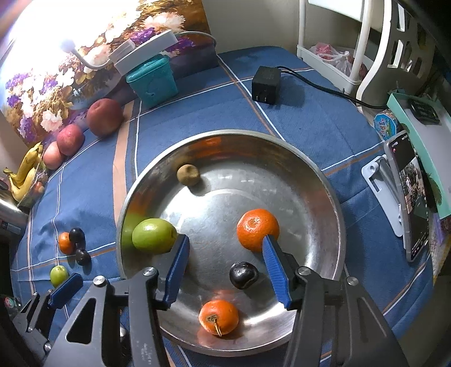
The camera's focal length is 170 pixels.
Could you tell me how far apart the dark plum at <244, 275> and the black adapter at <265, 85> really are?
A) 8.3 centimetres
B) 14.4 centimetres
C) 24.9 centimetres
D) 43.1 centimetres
C
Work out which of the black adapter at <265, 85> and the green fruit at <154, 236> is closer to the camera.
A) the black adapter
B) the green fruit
B
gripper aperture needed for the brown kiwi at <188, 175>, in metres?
0.026 metres
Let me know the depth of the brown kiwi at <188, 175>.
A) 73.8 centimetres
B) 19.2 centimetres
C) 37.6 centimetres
B
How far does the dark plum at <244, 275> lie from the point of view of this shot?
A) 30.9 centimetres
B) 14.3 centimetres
B
